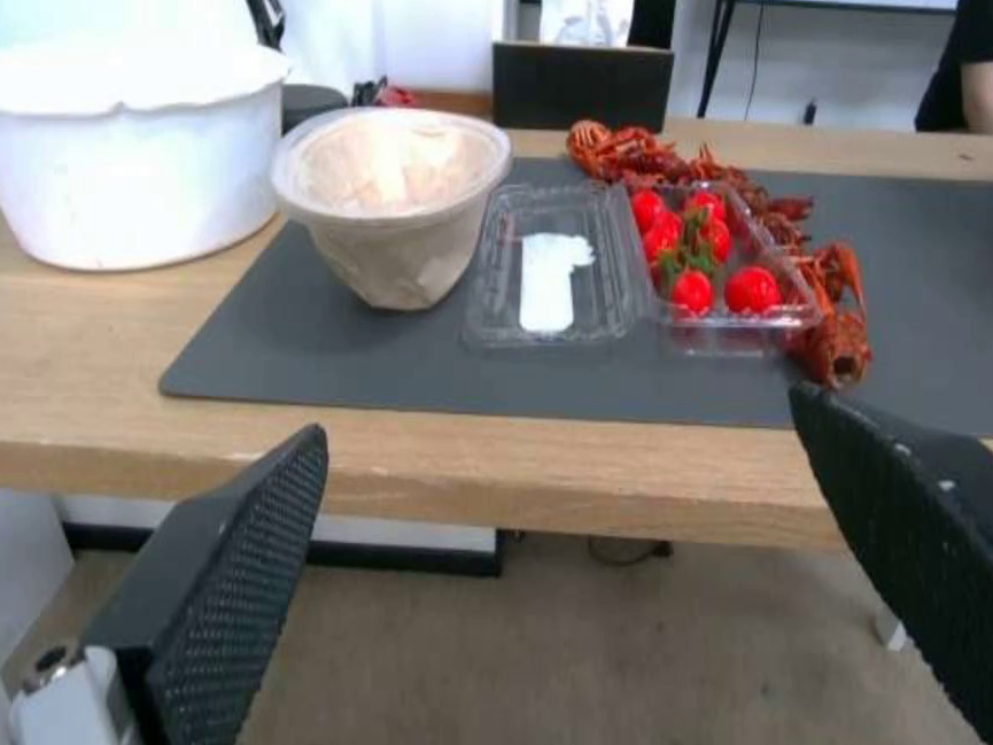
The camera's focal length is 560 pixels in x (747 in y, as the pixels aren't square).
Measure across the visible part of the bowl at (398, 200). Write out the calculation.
Actual span ≈ 13.0 cm
Opposite edges: (277, 150), (478, 234)
Span in pixels = √((478 - 277)² + (234 - 150)²) = 218 px
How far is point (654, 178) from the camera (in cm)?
53.9
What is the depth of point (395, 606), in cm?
114.9
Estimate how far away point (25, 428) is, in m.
0.268
